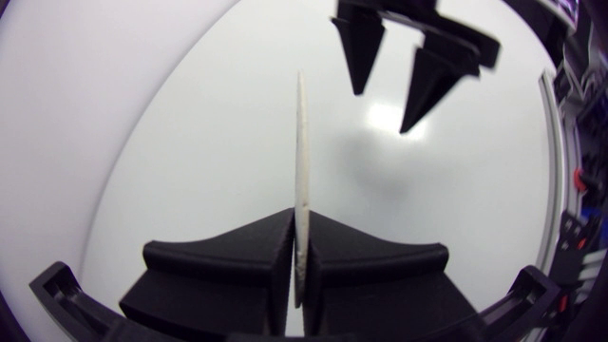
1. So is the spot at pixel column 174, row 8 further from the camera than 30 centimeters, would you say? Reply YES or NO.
YES.
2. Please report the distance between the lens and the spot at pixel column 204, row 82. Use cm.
42.7
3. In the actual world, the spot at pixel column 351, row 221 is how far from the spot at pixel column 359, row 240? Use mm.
178
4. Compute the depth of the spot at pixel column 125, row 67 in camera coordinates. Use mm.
404
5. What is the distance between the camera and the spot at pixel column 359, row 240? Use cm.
6.7
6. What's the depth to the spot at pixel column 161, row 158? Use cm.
37.6
